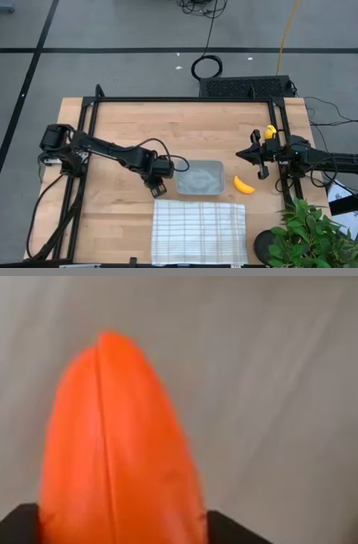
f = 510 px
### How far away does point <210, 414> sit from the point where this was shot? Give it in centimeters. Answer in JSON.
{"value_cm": 15.8}

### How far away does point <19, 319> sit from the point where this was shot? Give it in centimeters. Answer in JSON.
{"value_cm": 14.1}

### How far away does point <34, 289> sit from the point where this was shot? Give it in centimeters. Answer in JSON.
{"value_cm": 14.1}

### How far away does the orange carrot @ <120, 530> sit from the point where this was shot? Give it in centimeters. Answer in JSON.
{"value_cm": 9.0}

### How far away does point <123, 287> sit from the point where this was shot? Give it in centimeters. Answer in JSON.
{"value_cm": 14.7}

